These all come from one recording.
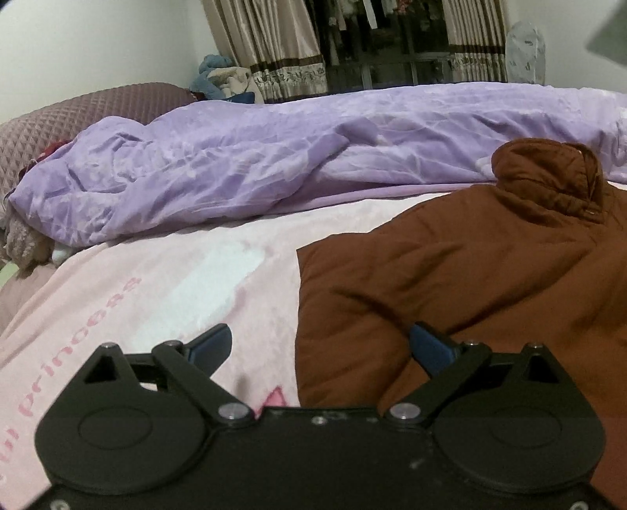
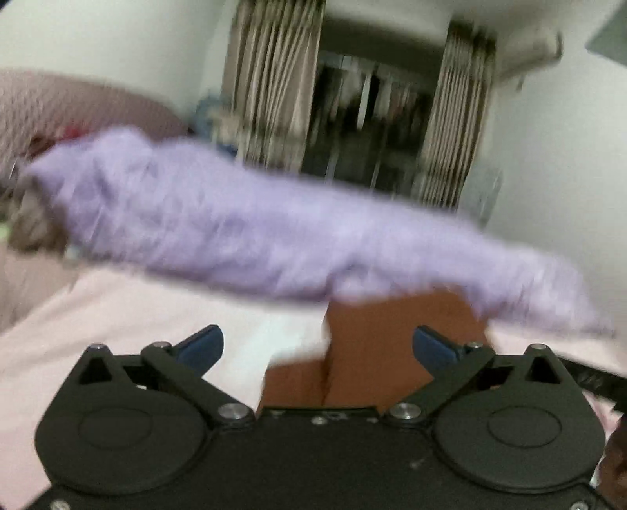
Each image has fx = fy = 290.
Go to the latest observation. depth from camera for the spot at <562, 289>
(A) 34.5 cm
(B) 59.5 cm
B

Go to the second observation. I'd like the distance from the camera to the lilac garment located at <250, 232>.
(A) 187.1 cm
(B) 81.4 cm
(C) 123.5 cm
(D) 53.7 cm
D

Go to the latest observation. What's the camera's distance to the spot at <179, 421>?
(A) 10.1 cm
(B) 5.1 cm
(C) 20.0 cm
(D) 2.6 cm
B

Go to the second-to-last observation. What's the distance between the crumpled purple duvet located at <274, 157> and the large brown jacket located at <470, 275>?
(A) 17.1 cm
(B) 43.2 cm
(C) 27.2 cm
C

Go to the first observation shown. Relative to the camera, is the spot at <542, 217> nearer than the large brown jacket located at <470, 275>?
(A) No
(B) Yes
A

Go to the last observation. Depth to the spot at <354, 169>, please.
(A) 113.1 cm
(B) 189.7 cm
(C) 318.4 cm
C

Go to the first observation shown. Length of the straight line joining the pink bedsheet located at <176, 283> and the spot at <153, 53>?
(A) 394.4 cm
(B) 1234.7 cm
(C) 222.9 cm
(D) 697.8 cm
C

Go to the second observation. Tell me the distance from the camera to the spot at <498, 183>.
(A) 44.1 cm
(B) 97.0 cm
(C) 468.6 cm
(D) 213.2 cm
D

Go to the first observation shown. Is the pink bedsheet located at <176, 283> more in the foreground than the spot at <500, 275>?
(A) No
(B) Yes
A

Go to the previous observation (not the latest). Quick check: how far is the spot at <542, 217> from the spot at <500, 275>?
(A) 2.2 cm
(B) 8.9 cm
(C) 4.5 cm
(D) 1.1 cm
B

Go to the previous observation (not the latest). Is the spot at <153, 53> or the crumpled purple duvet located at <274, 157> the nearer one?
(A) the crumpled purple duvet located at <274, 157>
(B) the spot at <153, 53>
A

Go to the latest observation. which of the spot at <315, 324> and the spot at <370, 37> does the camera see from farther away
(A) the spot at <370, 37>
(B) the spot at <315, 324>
A

